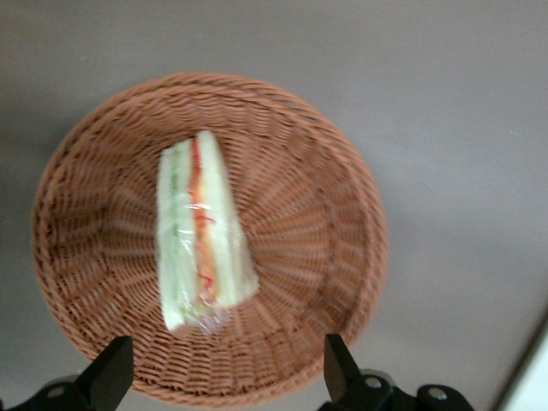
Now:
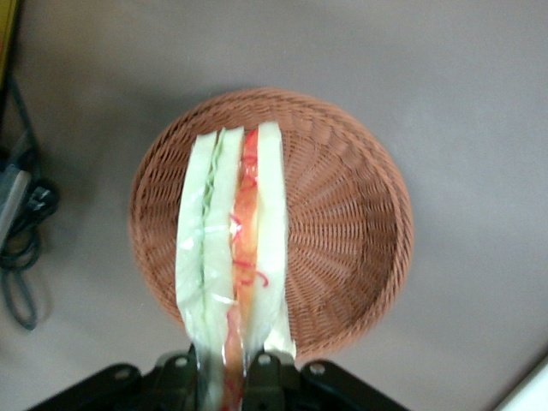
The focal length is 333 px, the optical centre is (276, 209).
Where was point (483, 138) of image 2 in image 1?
[437, 102]
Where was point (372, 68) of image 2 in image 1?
[303, 39]
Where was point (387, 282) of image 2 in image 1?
[366, 283]
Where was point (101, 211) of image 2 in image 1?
[2, 265]
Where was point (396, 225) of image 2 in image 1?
[365, 214]
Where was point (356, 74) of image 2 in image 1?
[286, 50]
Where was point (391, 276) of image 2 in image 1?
[370, 275]
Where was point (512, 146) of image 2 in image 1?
[468, 106]
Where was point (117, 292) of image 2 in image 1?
[43, 362]
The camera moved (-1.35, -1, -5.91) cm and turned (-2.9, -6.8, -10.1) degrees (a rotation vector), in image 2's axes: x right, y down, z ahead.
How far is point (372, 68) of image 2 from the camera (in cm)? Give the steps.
Same point in image 1: (303, 39)
Lens distortion: small
With the camera's turn undone = (303, 39) rotated by (2.9, 6.8, 10.1) degrees = (377, 24)
Disparity in y = 24 - 68 = -44 px
Pixels from centre = 24 - 209 = -185 px
Depth = (focal length · move down - pixels from centre · move ahead) / disparity = (333 · (-1) - (-185) · (-5.91)) / (-44) = (-333 - 1093.35) / (-44) = -1426.35 / (-44) = 32.4 cm
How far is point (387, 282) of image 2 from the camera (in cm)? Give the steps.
Same point in image 1: (366, 283)
Lens distortion: small
With the camera's turn undone = (366, 283) rotated by (2.9, 6.8, 10.1) degrees = (395, 286)
Disparity in x = 395 - 387 = 8 px, too small to triangulate
Depth by eye ≈ 33.2 cm
